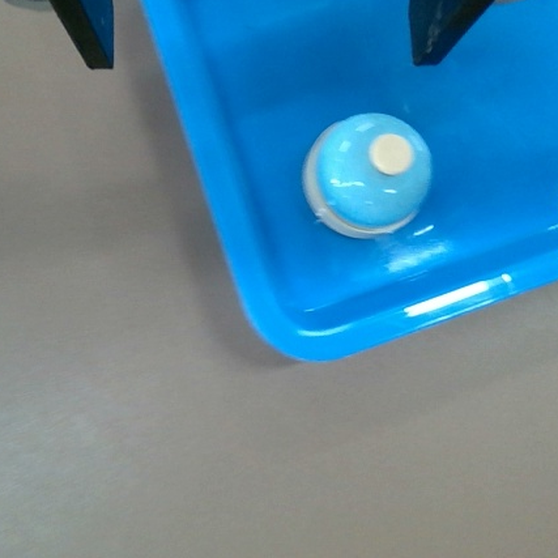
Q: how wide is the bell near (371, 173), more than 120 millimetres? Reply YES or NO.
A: NO
